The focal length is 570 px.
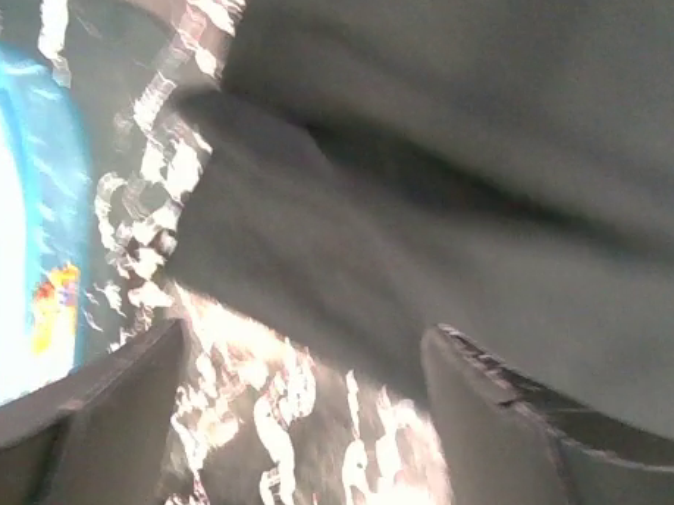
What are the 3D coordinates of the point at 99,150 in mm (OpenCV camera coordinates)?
(-121, -52, 286)

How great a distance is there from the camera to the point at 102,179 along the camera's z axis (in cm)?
29.0

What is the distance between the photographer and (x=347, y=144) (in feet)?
0.83

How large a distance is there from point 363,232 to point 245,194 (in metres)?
0.06

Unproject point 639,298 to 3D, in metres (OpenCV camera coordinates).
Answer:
(0.127, 0.020, 0.244)

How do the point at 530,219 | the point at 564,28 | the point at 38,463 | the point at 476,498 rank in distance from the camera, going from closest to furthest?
1. the point at 38,463
2. the point at 476,498
3. the point at 564,28
4. the point at 530,219

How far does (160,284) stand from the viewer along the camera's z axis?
30.1 centimetres

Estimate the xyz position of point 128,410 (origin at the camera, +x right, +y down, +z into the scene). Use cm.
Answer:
(-3.7, 2.8, 10.0)

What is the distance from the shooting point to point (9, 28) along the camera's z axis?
0.28 meters

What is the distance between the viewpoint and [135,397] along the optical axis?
105 millimetres

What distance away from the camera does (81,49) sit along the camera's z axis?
10.68 inches

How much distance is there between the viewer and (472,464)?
0.11 metres

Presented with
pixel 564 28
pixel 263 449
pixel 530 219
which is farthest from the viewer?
pixel 263 449

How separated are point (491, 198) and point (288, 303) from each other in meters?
0.11

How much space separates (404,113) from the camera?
0.802ft

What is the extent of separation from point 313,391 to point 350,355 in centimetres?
3.0

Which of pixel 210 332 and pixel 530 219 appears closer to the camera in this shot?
pixel 530 219

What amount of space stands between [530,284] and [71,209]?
22.9cm

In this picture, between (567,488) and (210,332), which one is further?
(210,332)

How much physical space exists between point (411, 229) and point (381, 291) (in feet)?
0.11

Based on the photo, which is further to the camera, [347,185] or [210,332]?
[210,332]

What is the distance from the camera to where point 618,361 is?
0.835 ft

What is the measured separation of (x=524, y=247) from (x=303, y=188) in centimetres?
10.2
